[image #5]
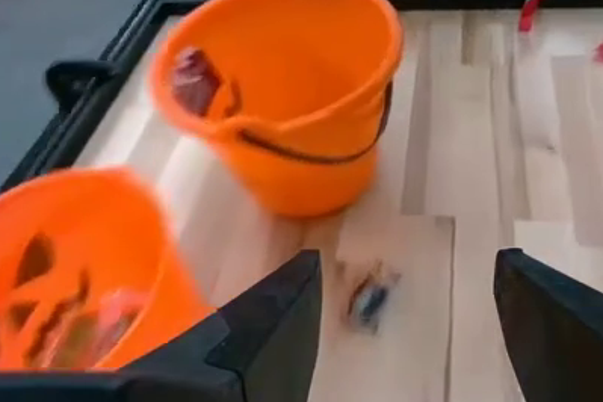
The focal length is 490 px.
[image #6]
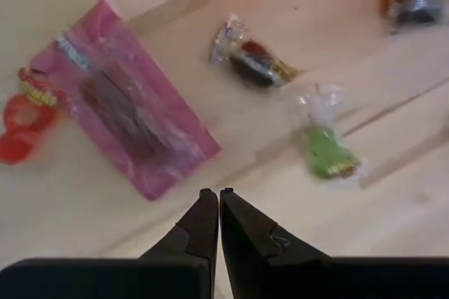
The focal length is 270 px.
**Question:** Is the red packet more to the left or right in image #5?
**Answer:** Left.

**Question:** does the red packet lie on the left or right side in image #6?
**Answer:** Left.

